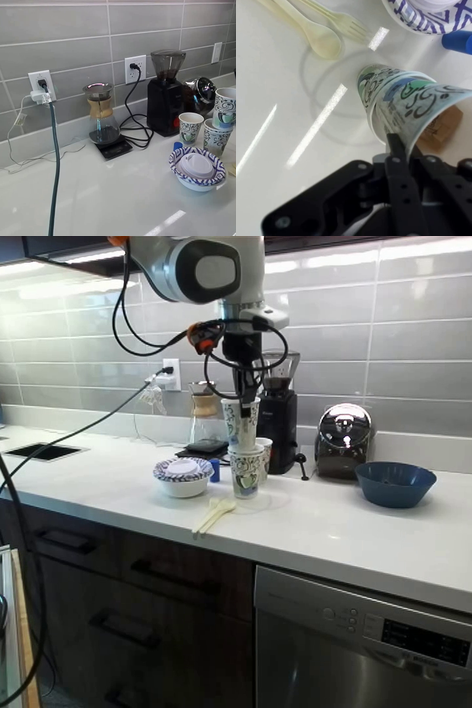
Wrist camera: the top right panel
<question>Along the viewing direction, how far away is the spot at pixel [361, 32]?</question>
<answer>About 333 millimeters.</answer>
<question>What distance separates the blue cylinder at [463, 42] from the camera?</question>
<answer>About 316 millimeters.</answer>
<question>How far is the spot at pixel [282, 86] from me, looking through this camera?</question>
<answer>About 342 millimeters.</answer>
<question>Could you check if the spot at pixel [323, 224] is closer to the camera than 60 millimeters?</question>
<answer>No.</answer>
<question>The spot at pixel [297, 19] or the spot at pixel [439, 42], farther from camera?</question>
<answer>The spot at pixel [439, 42].</answer>
